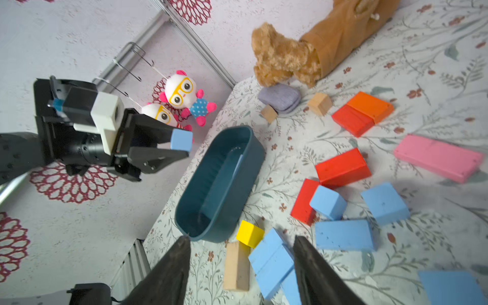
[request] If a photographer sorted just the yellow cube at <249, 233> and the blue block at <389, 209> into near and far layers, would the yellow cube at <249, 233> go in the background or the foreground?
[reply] The background
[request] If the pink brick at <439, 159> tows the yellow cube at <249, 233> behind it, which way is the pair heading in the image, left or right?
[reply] Right
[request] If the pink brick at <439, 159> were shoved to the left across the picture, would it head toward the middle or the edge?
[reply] The middle
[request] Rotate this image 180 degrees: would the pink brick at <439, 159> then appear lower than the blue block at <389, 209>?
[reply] Yes
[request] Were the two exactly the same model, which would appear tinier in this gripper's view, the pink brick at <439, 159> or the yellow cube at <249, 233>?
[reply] The yellow cube
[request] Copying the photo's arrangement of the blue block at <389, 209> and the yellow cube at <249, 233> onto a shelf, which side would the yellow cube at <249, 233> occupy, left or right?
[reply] Left
